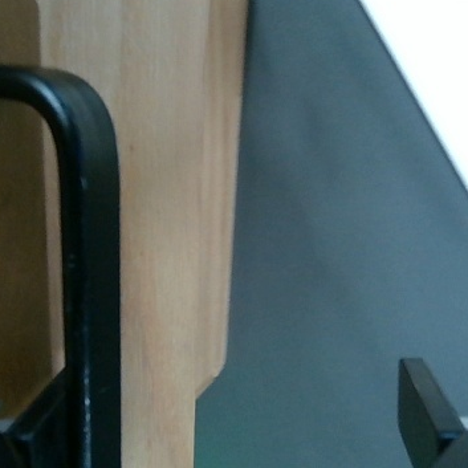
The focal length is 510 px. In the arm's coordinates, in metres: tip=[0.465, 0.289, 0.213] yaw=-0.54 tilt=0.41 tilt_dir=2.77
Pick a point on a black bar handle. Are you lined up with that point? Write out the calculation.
Black bar handle: pixel (90, 273)
Going straight down, the gripper lands at: (389, 207)
Error right in the image ≈ -0.011 m
Error up in the image ≈ 0.044 m (measured parallel to the ground, though from here the point appears below the landing spot)
Image right, in the arm's axes = (cos(yaw), sin(yaw)) = (cos(-0.54), sin(-0.54)) = (0.858, -0.514)
Image up, in the arm's axes = (-sin(yaw), cos(yaw)) = (0.514, 0.858)
Move = error right · image right + error up · image up = -0.011 · (0.858, -0.514) + 0.044 · (0.514, 0.858) = (0.013, 0.043) m
Goal = tip + move = (0.465, 0.289) + (0.013, 0.043) = (0.478, 0.332) m
Distance to move = √(0.013² + 0.043²) = 0.045 m
Lined up (within 0.02 m)? 0.045 ≥ 0.02, so no
